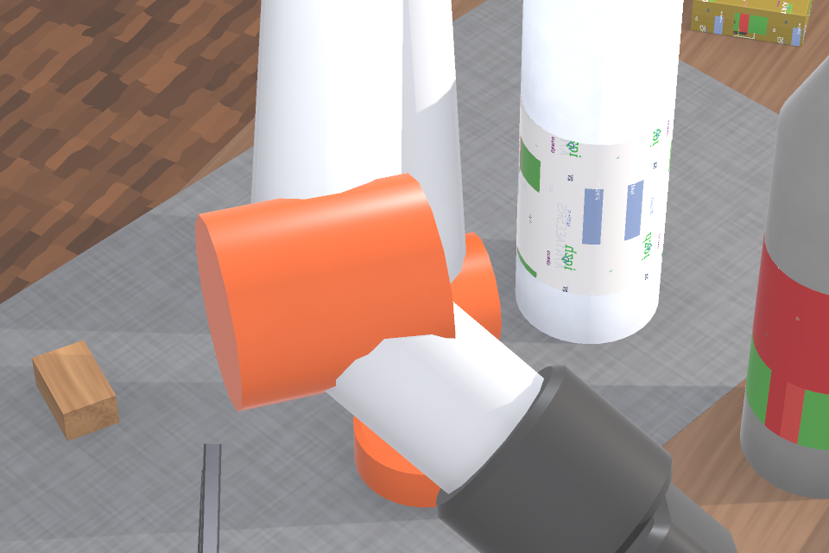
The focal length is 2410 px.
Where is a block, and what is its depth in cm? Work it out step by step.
Location: (75, 390)
Edges: (47, 405), (102, 375)
Size in pixels = √((102 - 47)² + (405 - 375)²) = 63 px
Real size ≈ 3.6 cm
Distance from the camera = focal length · real size / size in pixels = 2410 · 3.6 / 63 = 137.7 cm
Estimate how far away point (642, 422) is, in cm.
139.7
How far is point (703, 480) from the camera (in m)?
1.364
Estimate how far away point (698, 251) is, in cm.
150.5
